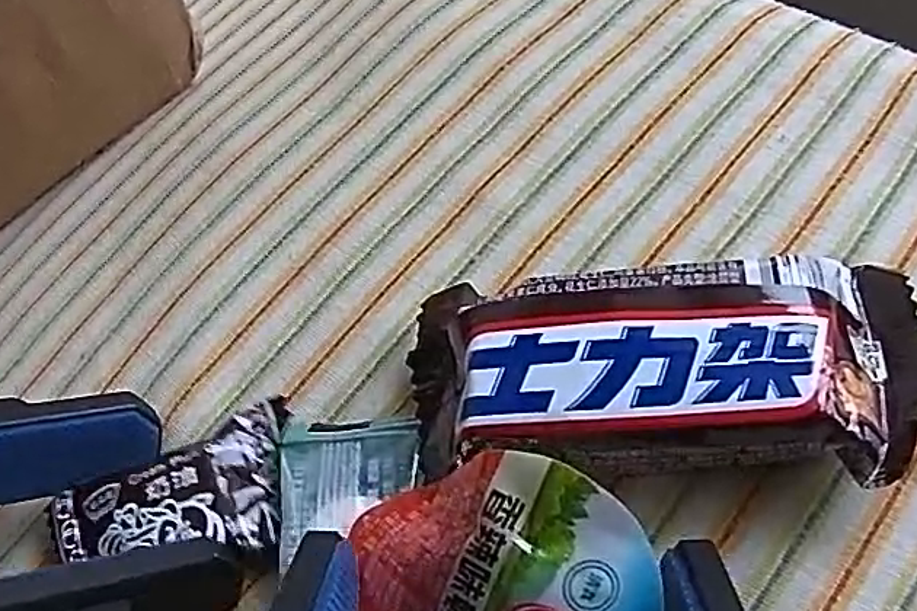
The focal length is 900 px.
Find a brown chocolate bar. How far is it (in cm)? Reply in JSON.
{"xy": [763, 357], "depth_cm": 12.1}
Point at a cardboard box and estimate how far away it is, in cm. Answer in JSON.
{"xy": [10, 2], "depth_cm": 16.5}
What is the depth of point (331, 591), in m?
0.104
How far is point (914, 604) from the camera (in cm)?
11.5
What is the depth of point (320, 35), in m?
0.216
